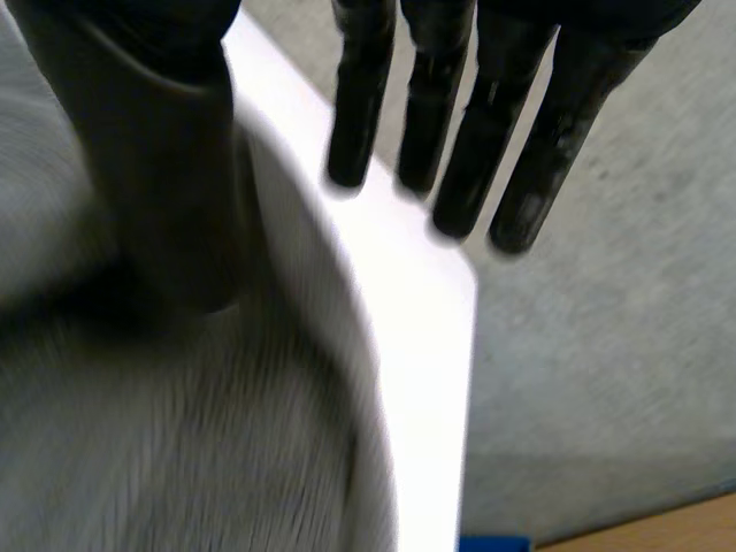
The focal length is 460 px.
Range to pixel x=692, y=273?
about 23.6 inches
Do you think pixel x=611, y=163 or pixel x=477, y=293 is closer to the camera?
pixel x=611, y=163
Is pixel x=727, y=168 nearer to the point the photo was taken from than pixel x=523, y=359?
yep
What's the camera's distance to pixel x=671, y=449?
about 29.0 inches
